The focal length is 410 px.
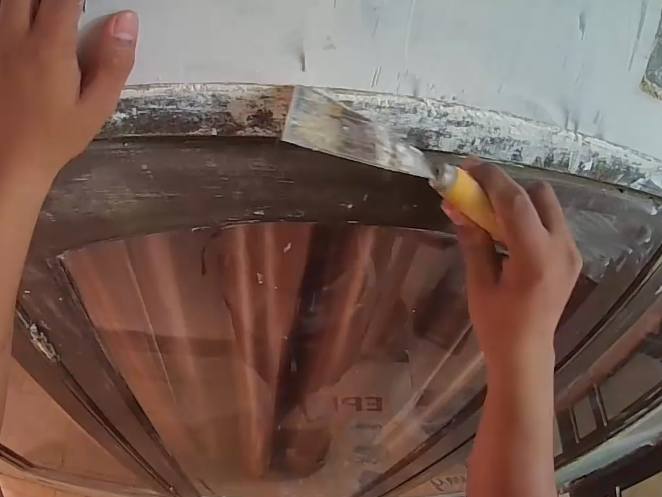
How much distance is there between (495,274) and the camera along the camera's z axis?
0.244 m

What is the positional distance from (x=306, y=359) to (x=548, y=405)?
872mm

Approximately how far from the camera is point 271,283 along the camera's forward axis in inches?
28.20

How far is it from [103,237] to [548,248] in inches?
12.84

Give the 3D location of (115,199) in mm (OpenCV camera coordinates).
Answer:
(-160, -39, 277)

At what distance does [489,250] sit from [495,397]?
118mm

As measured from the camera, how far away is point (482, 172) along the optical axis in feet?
0.751

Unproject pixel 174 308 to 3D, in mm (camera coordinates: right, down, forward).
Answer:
(-304, 118, 758)

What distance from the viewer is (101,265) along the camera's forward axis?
63.2cm

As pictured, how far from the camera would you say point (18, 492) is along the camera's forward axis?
147.2cm

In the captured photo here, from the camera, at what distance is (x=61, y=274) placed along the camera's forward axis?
0.345 metres

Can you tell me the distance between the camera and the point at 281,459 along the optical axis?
163.0cm

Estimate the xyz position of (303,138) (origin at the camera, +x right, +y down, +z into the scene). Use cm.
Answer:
(-1.2, -5.1, 18.8)

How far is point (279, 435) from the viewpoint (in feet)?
5.023

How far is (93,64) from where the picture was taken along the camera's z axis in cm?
17.2
